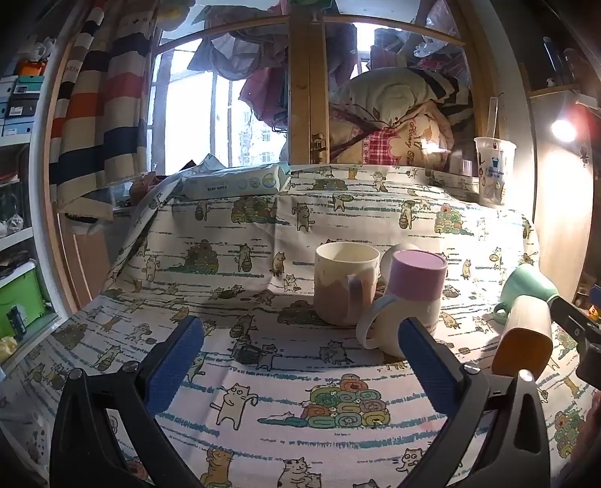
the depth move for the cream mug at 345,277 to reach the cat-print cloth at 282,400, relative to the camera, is closer
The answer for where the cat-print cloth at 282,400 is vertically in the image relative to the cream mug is down.
